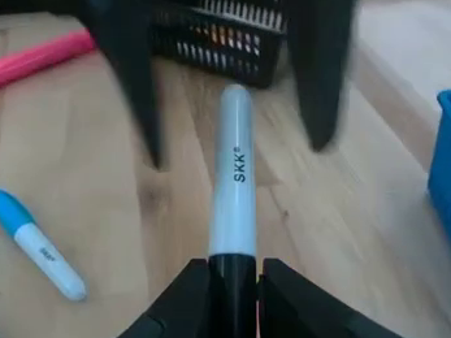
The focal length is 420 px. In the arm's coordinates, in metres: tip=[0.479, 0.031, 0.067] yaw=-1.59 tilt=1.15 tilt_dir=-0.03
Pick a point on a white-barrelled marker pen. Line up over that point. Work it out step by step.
White-barrelled marker pen: at (233, 186)
Going straight down, the gripper lands at: (236, 274)
Gap right in the picture ≈ -0.001 m
Gap up in the picture ≈ 0.015 m
Picture right, in the arm's axes = (cos(yaw), sin(yaw)) = (cos(-1.59), sin(-1.59)) = (-0.019, -1.000)
Picture up, in the arm's axes = (-sin(yaw), cos(yaw)) = (1.000, -0.019)
Move = gap right · picture right + gap up · picture up = -0.001 · (-0.019, -1.000) + 0.015 · (1.000, -0.019) = (0.015, 0.001) m
Target = tip + move = (0.479, 0.031) + (0.015, 0.001) = (0.494, 0.032) m
Distance to move = √(0.015² + 0.001²) = 0.015 m
Lined up before the move (within 0.02 m)? 0.015 < 0.02, so yes
